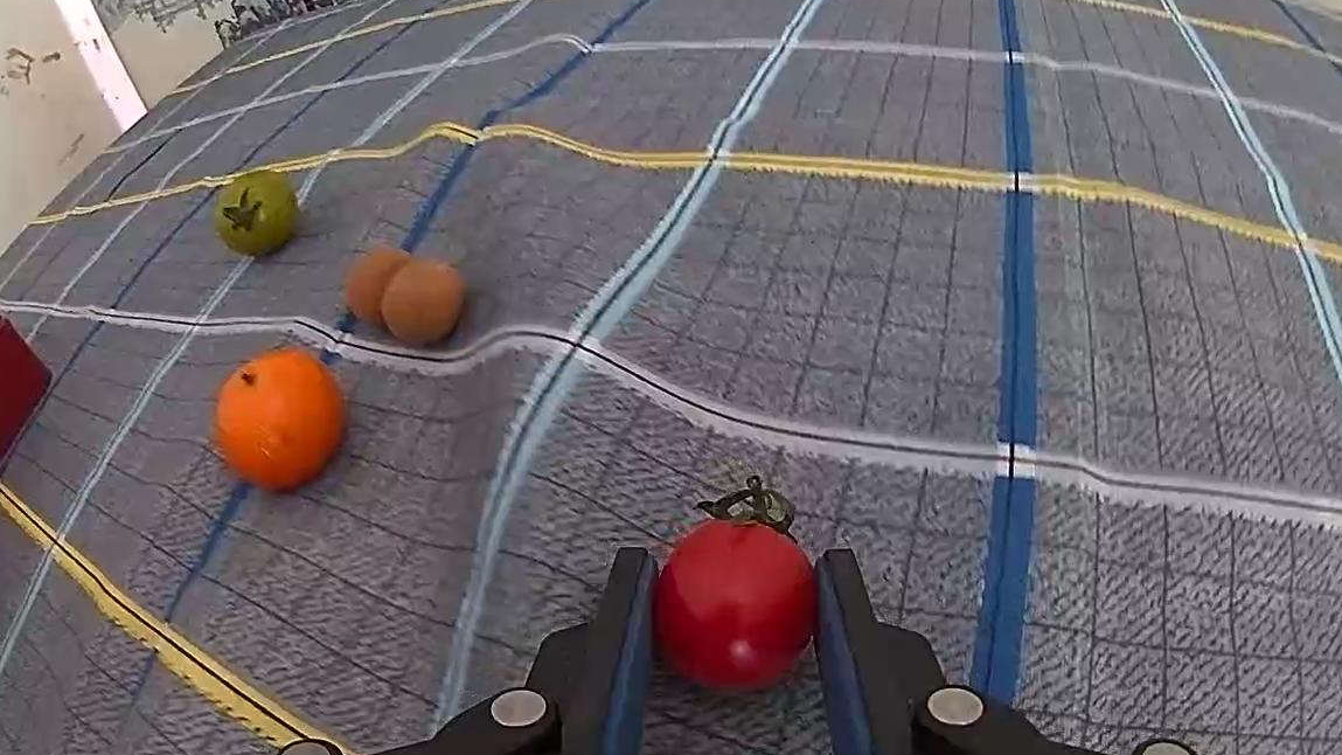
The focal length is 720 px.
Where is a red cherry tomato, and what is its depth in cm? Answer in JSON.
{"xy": [735, 603], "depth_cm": 10.7}
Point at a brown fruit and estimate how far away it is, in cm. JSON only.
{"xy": [423, 303], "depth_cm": 19.1}
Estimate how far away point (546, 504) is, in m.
0.140
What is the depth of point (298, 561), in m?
0.154
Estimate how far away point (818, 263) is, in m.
0.200
